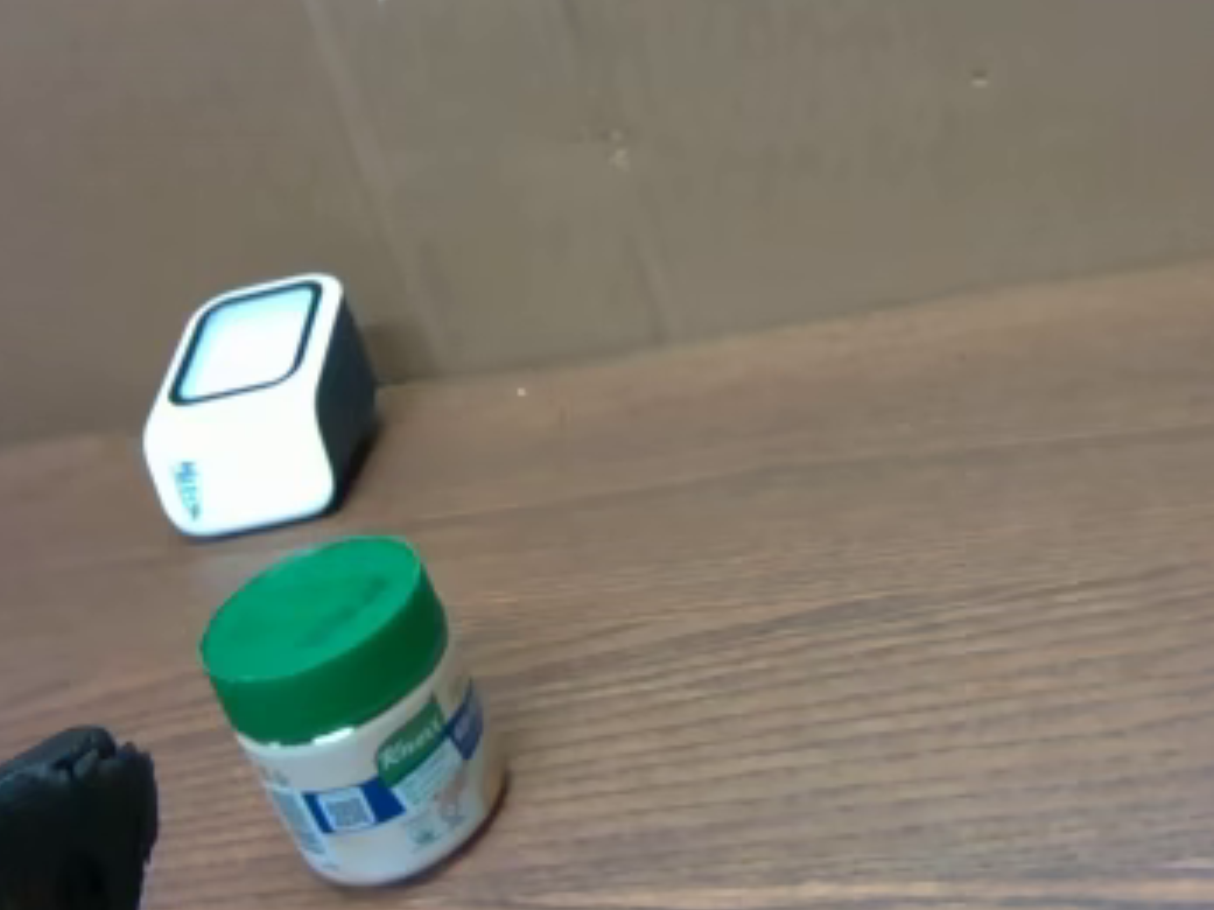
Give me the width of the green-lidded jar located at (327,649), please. 6.1 cm
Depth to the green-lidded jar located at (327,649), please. 30.5 cm
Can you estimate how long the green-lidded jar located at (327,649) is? 10.1 cm
